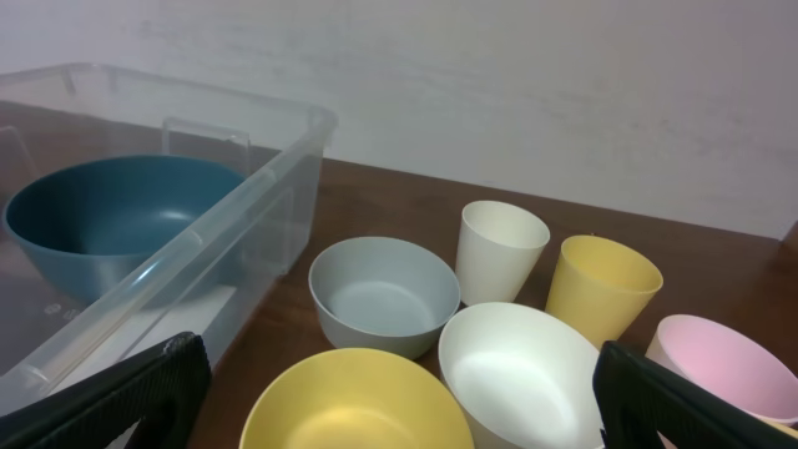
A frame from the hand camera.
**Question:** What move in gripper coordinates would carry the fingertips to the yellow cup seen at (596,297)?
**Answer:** 14.8 centimetres to the right, then 10.3 centimetres down, then 17.8 centimetres forward.

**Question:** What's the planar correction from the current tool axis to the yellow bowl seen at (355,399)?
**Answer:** 2.6 centimetres to the left, then 14.3 centimetres down.

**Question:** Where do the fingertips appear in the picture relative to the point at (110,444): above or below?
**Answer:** Above.

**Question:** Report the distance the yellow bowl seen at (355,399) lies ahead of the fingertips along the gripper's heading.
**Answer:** 11.9 centimetres.

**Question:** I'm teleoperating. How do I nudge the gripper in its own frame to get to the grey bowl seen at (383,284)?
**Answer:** 1.3 centimetres to the left, then 14.0 centimetres down, then 25.0 centimetres forward.

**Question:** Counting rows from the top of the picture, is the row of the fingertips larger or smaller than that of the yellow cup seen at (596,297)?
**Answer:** Larger.

